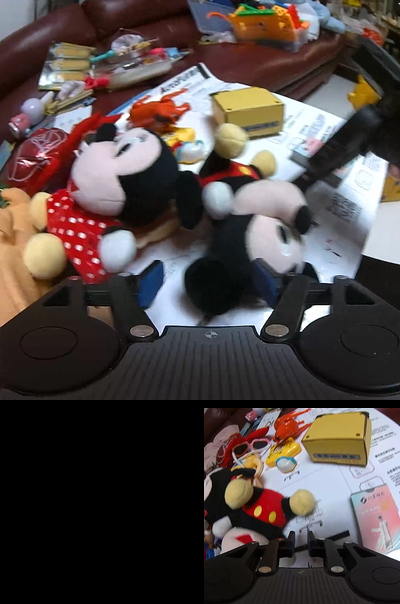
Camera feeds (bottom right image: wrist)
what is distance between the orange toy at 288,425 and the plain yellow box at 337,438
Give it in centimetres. About 16.0 cm.
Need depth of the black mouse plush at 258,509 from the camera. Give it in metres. About 0.171 m.
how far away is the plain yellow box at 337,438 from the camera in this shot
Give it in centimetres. About 15.3 cm.
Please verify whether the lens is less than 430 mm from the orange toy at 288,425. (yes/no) Yes.
